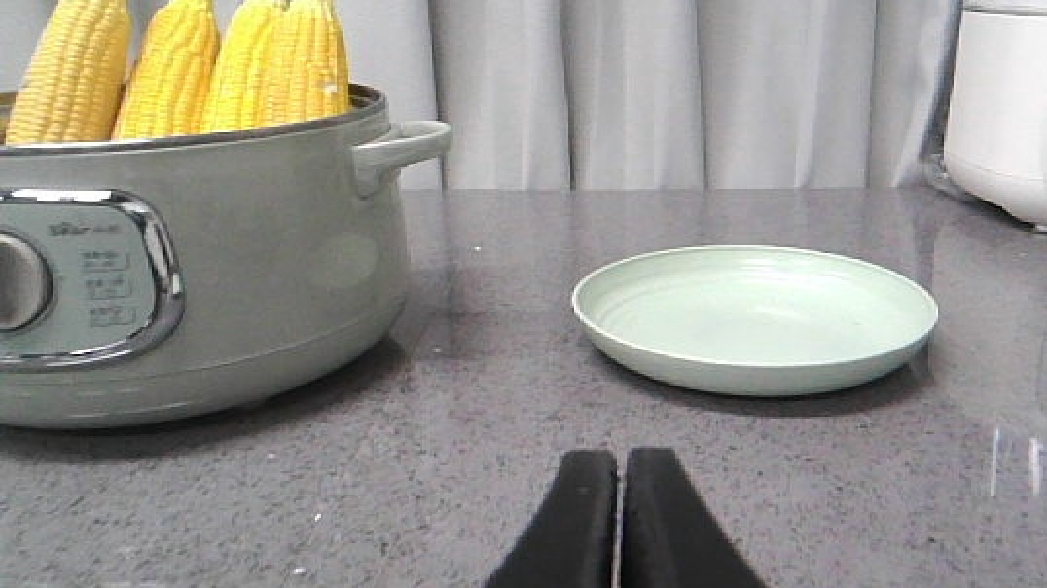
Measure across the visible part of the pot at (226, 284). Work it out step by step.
Actual size ≈ 12.2 cm
Edges: (201, 134), (247, 403)
Size in pixels = √((247 − 201)² + (403 − 134)²) = 273 px
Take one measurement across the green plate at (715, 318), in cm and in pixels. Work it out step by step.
Actual size ≈ 19.0 cm
Edges: (574, 312), (933, 328)
Size in pixels = √((933 − 574)² + (328 − 312)²) = 359 px
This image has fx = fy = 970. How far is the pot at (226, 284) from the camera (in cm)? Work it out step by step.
Depth = focal length × actual size / size in pixels = 970 × 12.2 / 273 = 43.3 cm
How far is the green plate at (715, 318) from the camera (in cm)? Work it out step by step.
Depth = focal length × actual size / size in pixels = 970 × 19.0 / 359 = 51.3 cm
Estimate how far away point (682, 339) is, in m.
0.535
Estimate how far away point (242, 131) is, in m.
0.411
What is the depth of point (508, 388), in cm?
49.1
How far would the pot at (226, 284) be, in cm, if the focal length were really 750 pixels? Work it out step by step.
Depth = focal length × actual size / size in pixels = 750 × 12.2 / 273 = 33.5 cm
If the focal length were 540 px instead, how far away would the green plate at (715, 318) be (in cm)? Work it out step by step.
Depth = focal length × actual size / size in pixels = 540 × 19.0 / 359 = 28.6 cm
